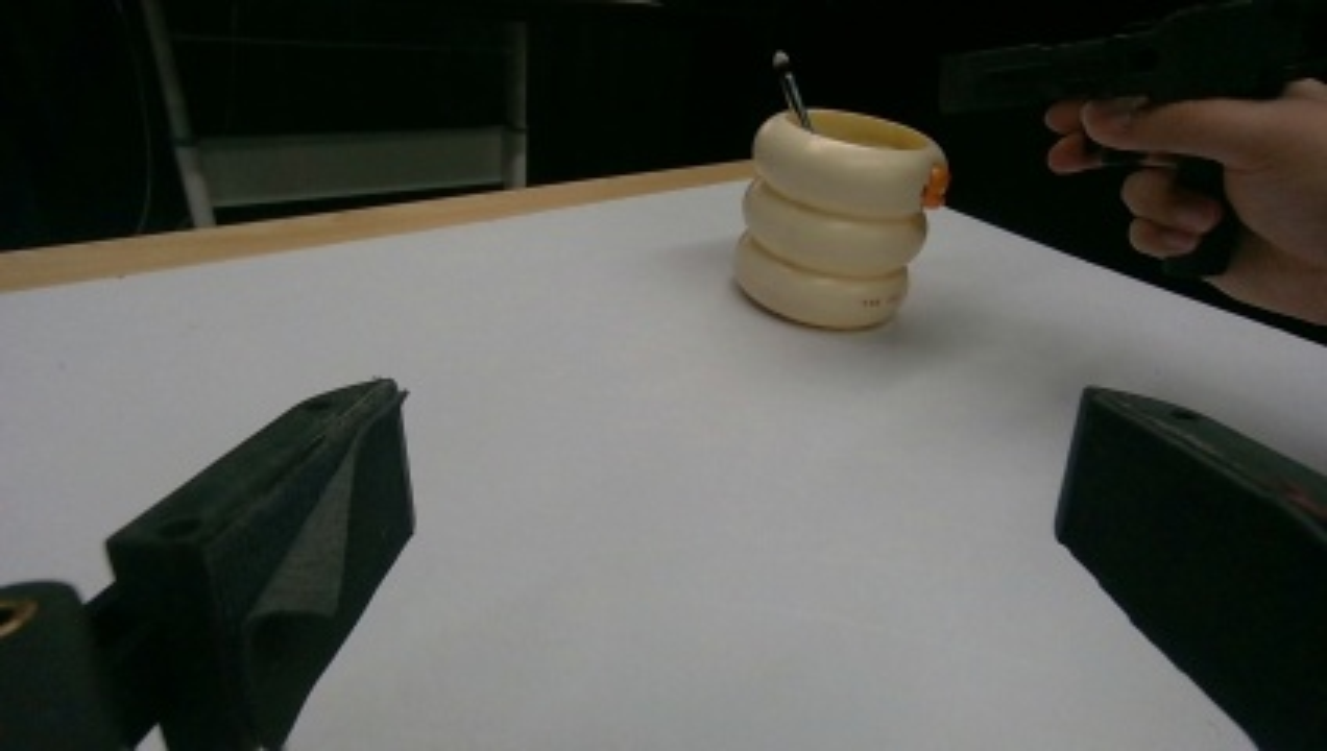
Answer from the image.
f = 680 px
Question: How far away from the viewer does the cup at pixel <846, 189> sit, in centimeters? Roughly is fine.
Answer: Estimated at 33 centimeters.

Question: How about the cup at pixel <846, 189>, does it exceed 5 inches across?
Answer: No

